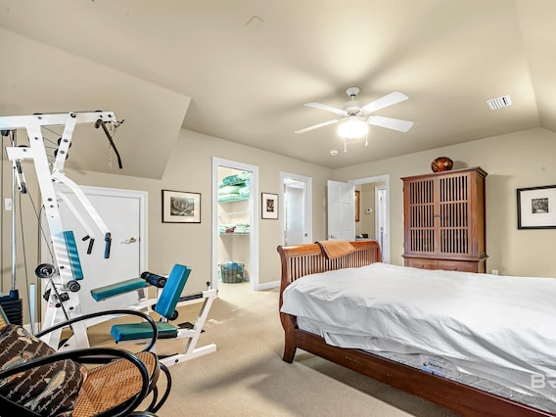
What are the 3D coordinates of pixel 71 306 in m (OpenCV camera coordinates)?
(-1.54, 0.74, 2.22)

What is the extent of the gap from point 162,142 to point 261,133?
1518 millimetres

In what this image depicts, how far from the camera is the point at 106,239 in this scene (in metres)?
2.20

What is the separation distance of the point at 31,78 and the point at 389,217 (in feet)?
18.8

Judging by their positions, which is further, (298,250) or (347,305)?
(298,250)

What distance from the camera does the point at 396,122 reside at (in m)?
2.89

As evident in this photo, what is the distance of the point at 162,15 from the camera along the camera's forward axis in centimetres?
205

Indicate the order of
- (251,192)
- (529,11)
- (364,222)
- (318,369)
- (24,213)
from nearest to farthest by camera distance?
(529,11) < (318,369) < (24,213) < (251,192) < (364,222)

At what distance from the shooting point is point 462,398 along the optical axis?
1548mm

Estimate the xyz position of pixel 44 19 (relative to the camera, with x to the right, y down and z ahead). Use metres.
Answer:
(-1.67, -1.36, 2.13)

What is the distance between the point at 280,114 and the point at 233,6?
1.88 meters

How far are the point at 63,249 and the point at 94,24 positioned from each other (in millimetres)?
1667

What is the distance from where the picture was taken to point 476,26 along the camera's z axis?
6.94ft

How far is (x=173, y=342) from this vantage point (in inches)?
119

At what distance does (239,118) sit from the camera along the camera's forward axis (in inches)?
158

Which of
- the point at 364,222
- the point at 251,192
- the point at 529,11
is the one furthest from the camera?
the point at 364,222

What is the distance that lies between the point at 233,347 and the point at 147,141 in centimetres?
265

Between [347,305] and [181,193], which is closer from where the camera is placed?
[347,305]

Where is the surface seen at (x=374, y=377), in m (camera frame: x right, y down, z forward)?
(0.64, 1.12, 1.93)

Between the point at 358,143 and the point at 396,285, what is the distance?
11.1ft

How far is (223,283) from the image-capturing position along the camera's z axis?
6.20m

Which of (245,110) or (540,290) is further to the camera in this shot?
(245,110)

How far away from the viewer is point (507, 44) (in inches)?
90.1
